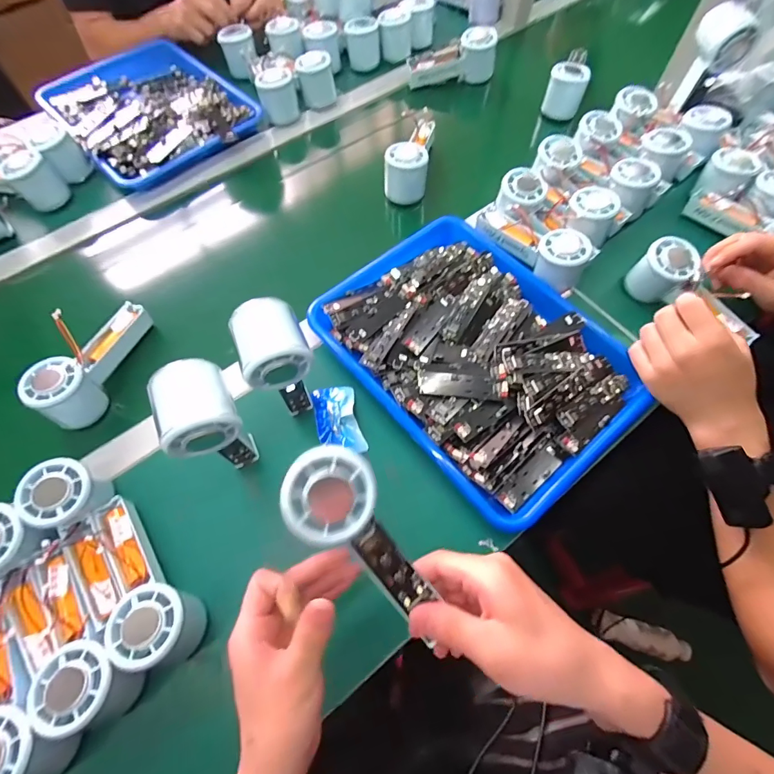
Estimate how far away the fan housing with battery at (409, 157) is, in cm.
59.1
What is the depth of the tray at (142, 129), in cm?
66.0
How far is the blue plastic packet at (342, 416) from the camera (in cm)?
44.6
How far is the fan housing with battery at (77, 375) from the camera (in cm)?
45.7
